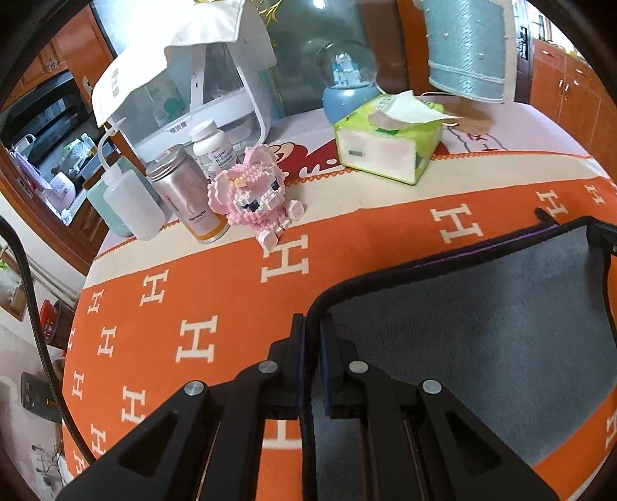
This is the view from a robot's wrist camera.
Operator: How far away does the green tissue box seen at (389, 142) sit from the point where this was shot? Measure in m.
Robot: 0.208
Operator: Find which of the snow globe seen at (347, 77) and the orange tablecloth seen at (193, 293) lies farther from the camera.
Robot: snow globe
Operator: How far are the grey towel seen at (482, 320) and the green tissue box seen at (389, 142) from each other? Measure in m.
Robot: 0.183
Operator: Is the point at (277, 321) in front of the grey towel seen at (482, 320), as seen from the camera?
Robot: No.
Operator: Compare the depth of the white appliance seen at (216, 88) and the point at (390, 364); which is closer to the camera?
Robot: point at (390, 364)
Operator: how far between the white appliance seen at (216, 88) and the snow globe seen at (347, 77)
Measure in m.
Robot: 0.200
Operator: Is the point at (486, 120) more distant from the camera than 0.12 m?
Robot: Yes.
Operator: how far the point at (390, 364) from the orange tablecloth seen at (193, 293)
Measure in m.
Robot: 0.200
